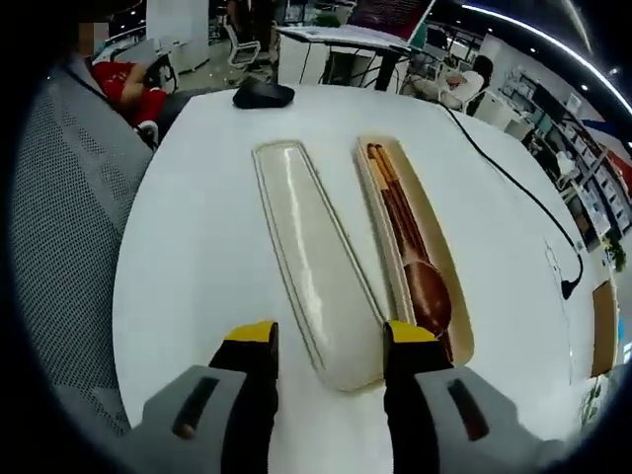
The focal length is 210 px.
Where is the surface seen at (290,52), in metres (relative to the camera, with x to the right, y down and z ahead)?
(-0.309, -1.530, 1.287)

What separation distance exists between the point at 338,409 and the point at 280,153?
0.235 m

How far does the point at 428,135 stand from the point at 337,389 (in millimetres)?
363

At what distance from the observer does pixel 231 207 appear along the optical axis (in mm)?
166

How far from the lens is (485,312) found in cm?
14.3

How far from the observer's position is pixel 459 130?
356 millimetres

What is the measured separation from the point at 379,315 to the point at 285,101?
0.303 metres

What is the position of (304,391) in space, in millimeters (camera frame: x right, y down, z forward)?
(-14, 100, 101)

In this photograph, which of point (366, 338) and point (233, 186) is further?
point (233, 186)

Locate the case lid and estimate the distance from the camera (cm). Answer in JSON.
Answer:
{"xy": [314, 272], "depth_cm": 14.7}

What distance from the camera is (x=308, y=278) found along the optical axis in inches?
5.64

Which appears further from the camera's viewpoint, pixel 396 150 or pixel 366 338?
pixel 396 150

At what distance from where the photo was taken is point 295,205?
0.576ft

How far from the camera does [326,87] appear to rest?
348 millimetres

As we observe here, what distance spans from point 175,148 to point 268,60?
2.850m

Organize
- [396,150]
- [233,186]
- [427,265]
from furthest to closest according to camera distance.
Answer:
[396,150] > [233,186] > [427,265]

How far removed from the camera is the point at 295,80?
1554 millimetres

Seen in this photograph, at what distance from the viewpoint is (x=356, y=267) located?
0.153 meters
